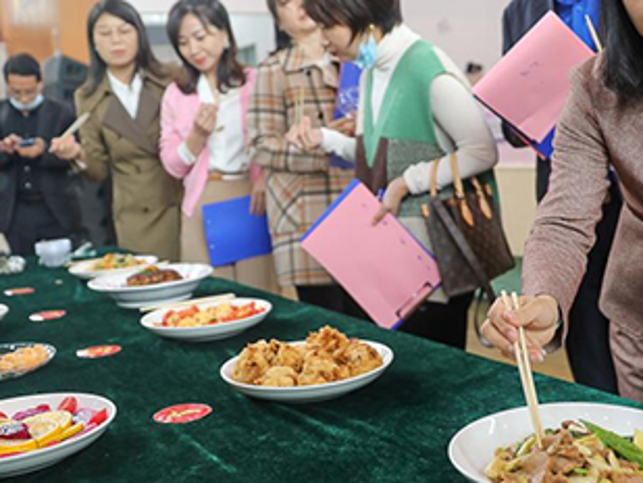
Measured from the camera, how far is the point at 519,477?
79 cm

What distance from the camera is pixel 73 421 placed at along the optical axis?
1.04 metres

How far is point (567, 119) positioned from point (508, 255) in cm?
73

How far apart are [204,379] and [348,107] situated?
1.36 m

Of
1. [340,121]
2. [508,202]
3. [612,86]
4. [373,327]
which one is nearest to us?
[612,86]

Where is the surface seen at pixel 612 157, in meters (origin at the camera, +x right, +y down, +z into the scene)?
(0.44, -0.13, 1.18)

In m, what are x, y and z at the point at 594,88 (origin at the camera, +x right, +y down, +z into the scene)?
(0.41, -0.23, 1.19)

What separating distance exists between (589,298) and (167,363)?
2.89 ft

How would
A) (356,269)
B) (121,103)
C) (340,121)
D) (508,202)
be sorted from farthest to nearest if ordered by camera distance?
(508,202), (121,103), (340,121), (356,269)

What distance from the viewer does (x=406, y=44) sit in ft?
6.32

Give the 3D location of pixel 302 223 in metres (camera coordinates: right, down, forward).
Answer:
(-0.05, -0.05, 2.50)

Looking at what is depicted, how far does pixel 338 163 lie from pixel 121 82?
0.99 metres

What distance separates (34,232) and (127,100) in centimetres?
78

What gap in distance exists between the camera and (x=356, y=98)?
8.00 feet

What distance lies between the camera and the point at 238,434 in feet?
3.43

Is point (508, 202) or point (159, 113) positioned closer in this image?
point (159, 113)

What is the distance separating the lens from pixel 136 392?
127 cm

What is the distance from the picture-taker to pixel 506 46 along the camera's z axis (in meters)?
2.05

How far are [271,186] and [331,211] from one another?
2.44 feet

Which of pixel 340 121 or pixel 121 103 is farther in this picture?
pixel 121 103

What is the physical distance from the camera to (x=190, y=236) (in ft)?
9.99

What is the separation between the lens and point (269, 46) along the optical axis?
9361mm
